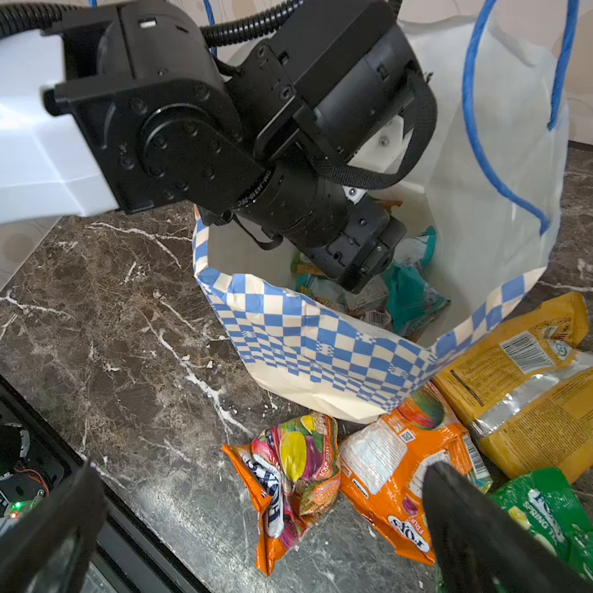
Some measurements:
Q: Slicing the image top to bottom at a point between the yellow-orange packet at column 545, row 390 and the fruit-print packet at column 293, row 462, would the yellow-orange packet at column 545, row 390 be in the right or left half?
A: Right.
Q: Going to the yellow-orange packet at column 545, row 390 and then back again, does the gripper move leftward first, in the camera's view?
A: No.
